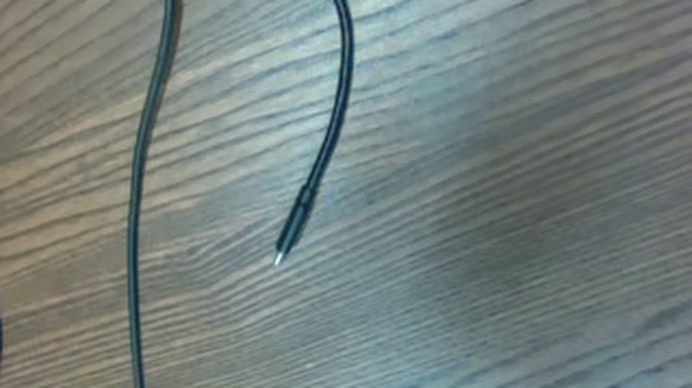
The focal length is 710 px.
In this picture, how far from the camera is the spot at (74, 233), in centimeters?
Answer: 32.1 centimeters.
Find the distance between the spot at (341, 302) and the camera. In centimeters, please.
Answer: 31.0 centimeters.
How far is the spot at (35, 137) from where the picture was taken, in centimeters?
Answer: 31.5 centimeters.
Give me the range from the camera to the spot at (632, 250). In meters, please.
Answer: 0.291 meters.
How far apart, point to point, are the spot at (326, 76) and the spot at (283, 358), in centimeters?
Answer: 12.7 centimeters.
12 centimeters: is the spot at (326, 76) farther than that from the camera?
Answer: Yes.
